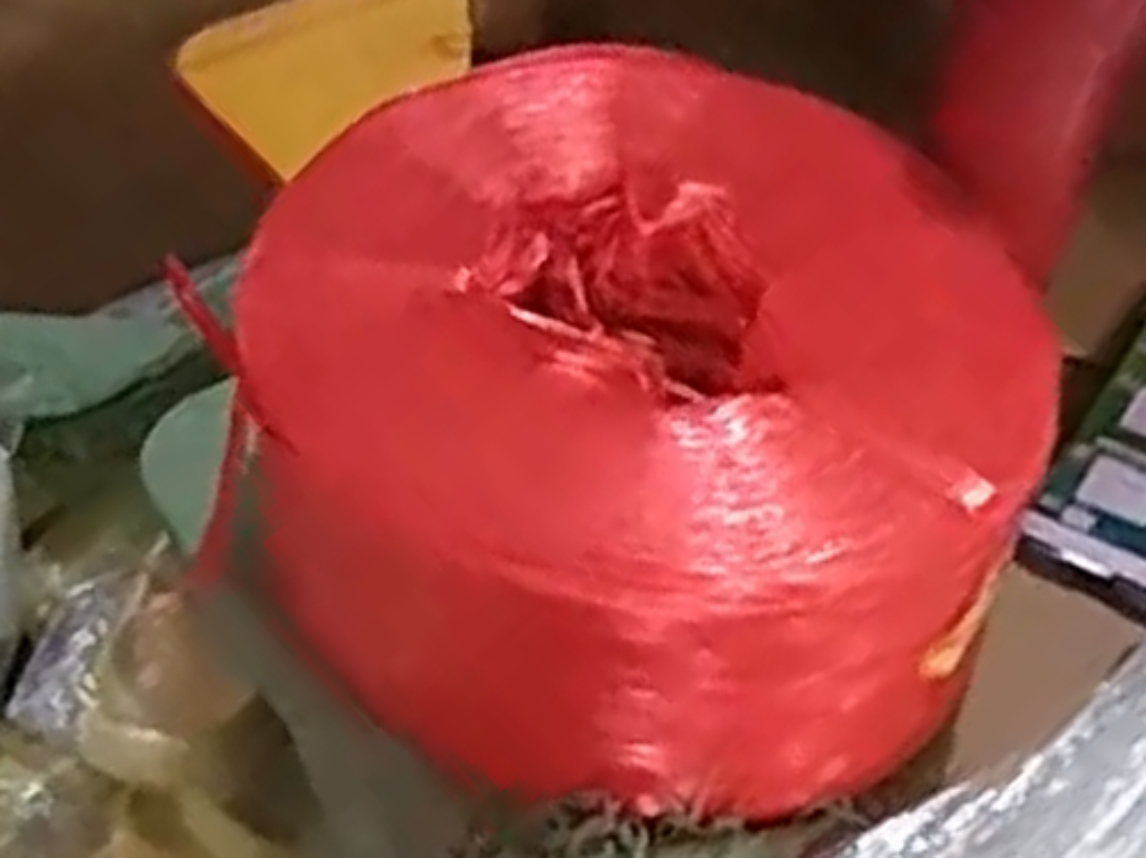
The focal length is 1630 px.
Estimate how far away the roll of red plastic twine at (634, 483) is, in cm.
60.6
